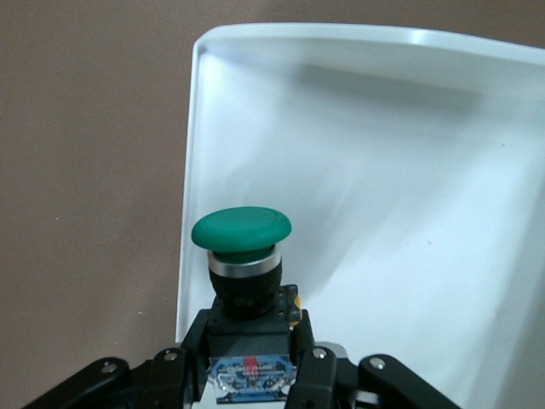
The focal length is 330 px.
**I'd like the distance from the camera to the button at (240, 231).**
12.0 cm

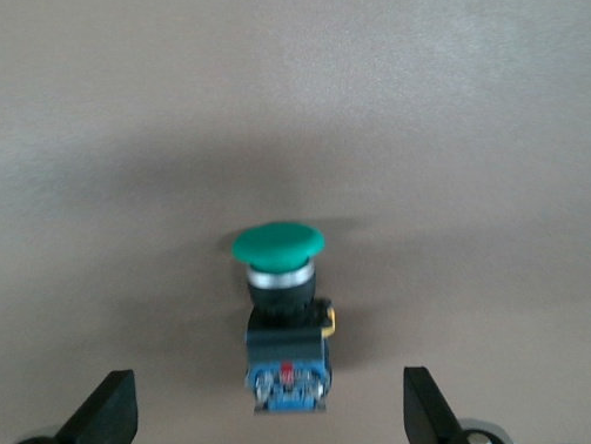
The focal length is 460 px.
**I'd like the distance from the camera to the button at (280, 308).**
19.2 cm

